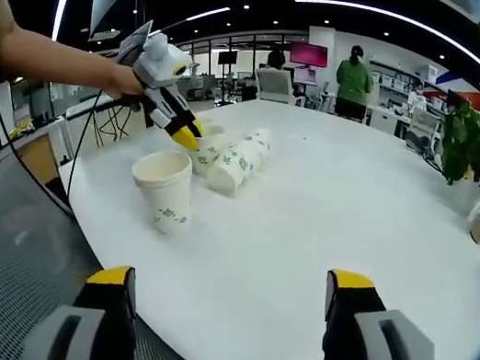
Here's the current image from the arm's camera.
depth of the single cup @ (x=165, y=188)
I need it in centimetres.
That's 19.5 centimetres.
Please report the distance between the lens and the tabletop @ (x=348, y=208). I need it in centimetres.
About 25.5 centimetres.
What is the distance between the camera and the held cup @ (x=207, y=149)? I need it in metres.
Somewhere near 0.321 metres.
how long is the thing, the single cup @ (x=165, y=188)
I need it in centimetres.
Best guess, 9.4 centimetres.
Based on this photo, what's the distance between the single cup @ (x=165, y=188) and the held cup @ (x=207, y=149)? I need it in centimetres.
14.0 centimetres
